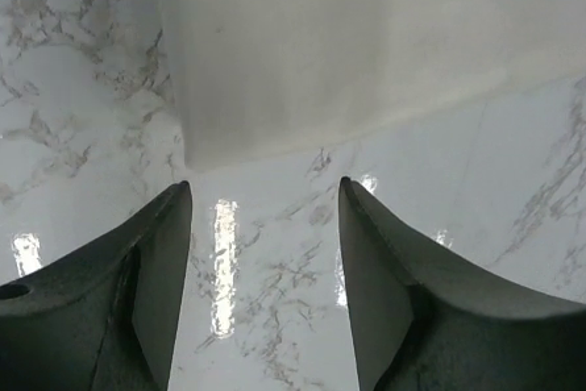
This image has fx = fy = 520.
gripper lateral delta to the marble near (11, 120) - 83 millimetres to the left
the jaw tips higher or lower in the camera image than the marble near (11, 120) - lower
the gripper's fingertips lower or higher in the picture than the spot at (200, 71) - lower
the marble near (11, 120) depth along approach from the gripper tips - 30 millimetres
